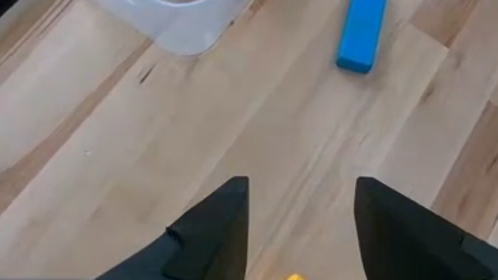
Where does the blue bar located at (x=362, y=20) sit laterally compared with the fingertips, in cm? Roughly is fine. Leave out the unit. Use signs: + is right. 6
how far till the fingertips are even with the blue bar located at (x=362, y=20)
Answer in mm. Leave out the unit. 221
